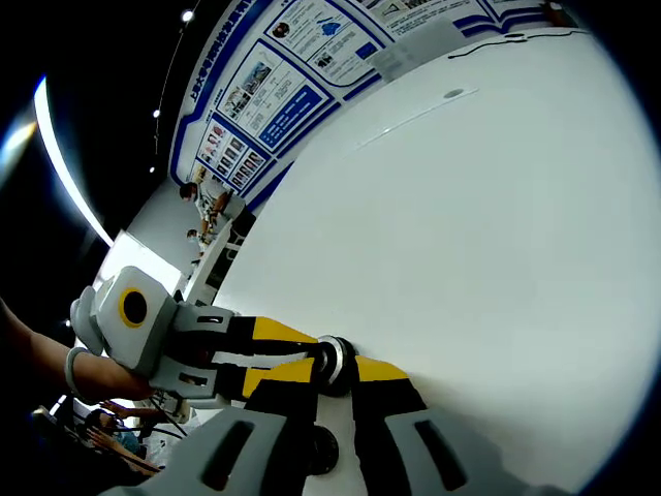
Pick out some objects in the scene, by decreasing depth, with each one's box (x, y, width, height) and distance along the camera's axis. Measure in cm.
blue white poster: [196, 119, 69, 72], 268.5 cm
blue white poster: [217, 42, 111, 109], 184.4 cm

